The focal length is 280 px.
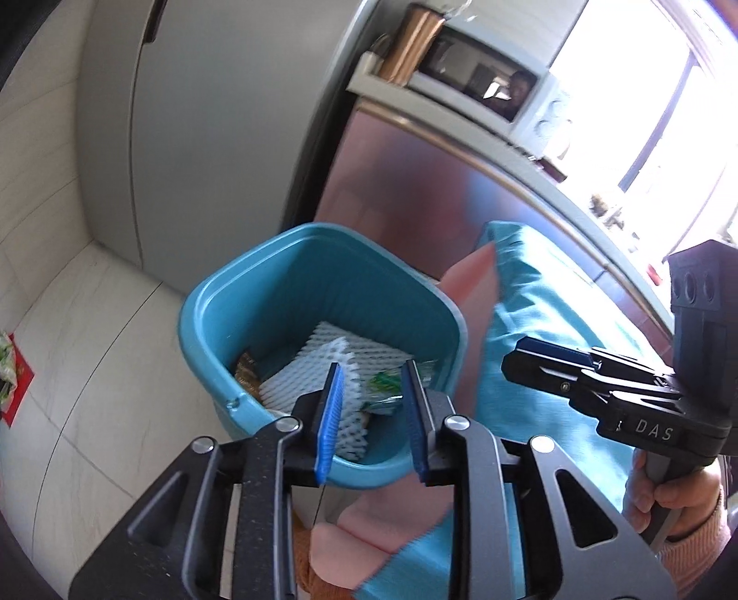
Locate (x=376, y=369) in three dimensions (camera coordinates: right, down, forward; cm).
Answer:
(0.4, 6.9, 27.0)

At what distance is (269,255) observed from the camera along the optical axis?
233mm

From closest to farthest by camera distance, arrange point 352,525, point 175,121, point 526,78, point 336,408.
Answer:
1. point 336,408
2. point 352,525
3. point 175,121
4. point 526,78

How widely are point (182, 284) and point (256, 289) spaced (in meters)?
0.74

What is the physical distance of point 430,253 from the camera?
0.66 metres

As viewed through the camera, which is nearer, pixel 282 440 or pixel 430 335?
pixel 282 440

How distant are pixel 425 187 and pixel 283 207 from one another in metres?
0.29

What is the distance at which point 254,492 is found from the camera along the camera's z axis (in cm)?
4.9

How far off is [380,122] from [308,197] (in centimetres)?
24.7

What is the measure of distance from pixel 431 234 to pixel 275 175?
36.0 cm

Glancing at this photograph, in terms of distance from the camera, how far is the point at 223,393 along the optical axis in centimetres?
13.5

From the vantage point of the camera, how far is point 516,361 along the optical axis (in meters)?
0.14

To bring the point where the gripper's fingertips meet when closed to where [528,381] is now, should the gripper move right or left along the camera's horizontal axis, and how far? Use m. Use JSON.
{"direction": "right", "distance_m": 0.085}

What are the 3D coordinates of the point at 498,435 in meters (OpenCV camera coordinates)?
(0.074, 0.080, 0.141)

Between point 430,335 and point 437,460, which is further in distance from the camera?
point 430,335

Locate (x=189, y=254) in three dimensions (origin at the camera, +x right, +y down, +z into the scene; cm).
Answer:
(-51.3, -12.5, 67.6)

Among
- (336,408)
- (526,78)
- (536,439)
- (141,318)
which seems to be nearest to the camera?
(536,439)

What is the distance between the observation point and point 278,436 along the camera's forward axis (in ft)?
0.23

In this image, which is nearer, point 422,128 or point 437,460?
point 437,460

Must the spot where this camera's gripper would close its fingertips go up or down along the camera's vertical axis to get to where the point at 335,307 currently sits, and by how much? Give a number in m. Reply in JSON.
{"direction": "up", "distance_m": 0.025}

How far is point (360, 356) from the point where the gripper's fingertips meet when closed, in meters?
0.15

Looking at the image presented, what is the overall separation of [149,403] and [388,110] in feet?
3.18

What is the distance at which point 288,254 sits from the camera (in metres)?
0.26

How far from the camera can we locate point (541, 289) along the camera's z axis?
248mm

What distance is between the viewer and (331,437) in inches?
3.28

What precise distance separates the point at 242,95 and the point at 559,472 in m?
0.61

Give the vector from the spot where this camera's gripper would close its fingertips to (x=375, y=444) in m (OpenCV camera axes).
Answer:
(0.003, 0.093, 0.095)
